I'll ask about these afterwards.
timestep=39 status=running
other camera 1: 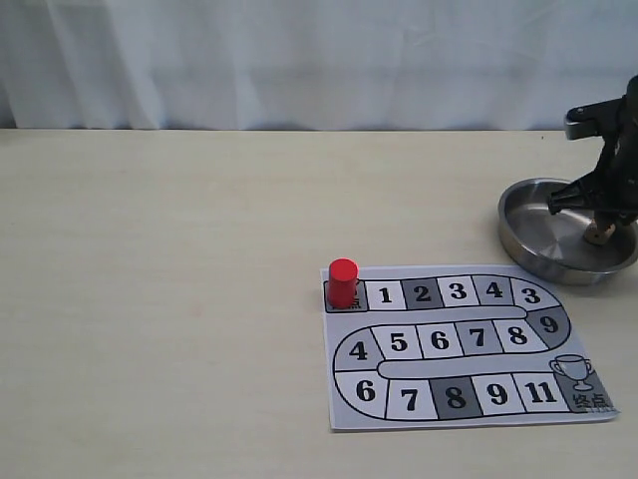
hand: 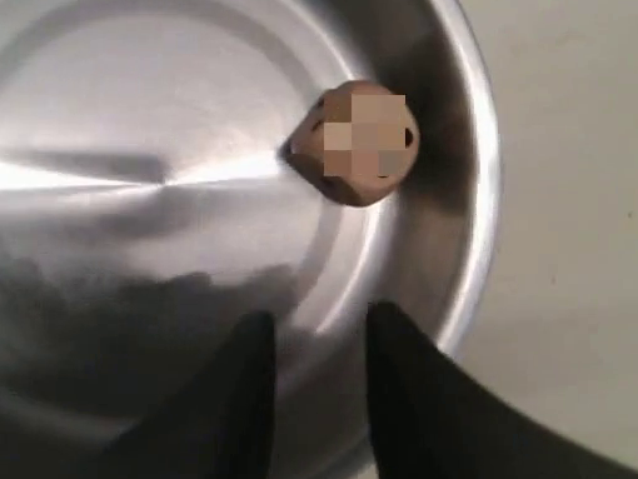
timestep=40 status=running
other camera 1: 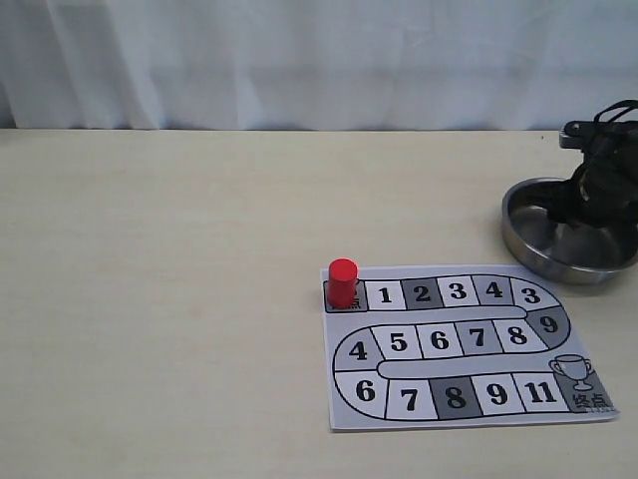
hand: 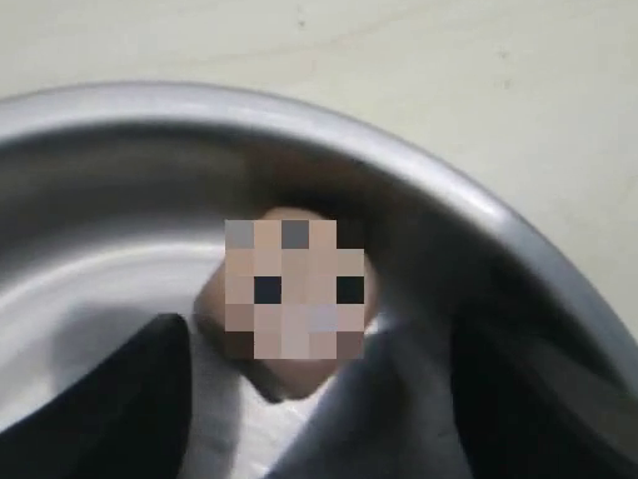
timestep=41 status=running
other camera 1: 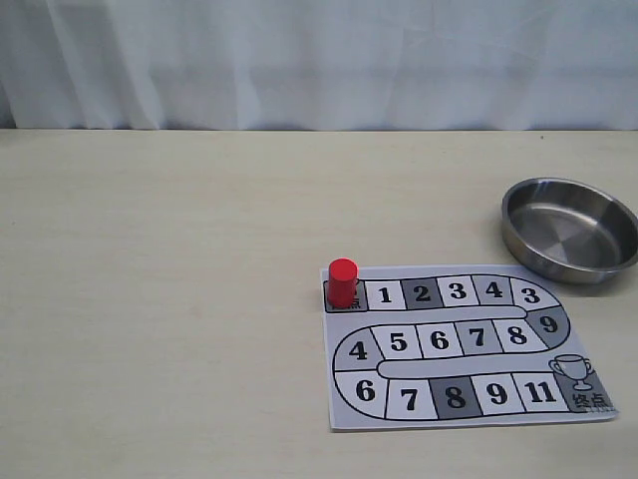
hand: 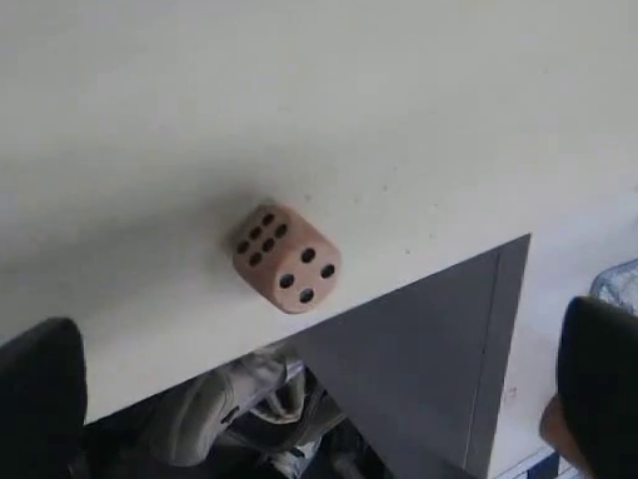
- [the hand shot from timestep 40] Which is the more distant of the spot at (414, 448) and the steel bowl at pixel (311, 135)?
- Probably the spot at (414, 448).
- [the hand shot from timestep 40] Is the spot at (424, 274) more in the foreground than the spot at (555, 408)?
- nope
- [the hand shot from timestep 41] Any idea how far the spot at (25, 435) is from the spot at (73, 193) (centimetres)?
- approx 10.4cm
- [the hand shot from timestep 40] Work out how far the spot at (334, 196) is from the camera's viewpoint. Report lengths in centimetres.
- Around 11.8cm.
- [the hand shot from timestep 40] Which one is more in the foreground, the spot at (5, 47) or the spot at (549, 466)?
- That would be the spot at (549, 466).
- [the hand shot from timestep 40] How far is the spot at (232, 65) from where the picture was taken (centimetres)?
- Looks like 15.9cm.
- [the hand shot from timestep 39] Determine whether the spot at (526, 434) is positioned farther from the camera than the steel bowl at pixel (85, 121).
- nope
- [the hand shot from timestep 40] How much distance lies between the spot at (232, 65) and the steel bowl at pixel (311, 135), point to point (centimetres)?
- They're about 6.2cm apart.
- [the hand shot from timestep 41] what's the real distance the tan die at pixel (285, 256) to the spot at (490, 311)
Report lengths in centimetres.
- Approximately 41.9cm.
